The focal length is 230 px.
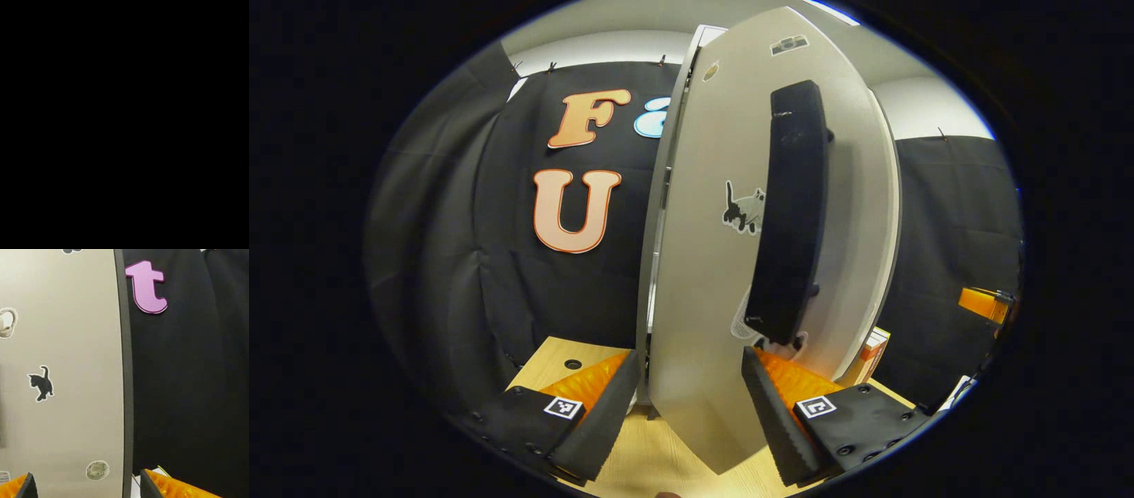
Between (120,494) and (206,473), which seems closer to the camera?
(120,494)

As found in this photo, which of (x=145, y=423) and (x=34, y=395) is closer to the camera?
(x=34, y=395)

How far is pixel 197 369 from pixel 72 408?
2.415 feet

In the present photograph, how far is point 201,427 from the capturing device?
95.6 centimetres

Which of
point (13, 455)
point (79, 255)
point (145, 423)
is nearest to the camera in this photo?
point (13, 455)

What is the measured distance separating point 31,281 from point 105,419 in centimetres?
32.2

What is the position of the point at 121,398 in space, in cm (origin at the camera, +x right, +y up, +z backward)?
(-0.5, -5.2, -40.1)

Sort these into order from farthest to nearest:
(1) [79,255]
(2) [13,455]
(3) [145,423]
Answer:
(3) [145,423], (1) [79,255], (2) [13,455]

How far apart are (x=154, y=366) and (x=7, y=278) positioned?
2.282 feet

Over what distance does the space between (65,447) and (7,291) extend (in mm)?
343

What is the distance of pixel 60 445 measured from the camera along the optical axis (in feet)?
1.20

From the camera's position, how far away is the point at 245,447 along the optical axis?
87.1 centimetres

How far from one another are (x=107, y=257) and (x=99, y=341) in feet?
0.68

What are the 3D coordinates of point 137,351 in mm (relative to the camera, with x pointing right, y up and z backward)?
(55, 102, -911)

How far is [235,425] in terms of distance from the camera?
3.097 feet

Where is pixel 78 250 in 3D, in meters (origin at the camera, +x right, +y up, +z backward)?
(-0.082, 0.287, -0.386)

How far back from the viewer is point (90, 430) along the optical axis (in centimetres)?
38.2

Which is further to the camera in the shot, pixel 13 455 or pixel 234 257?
pixel 234 257

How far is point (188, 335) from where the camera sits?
3.191 ft

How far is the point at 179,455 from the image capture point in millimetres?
928

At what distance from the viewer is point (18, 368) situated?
1.135 ft

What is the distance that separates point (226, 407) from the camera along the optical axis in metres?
0.99

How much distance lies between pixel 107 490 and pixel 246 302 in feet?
3.42
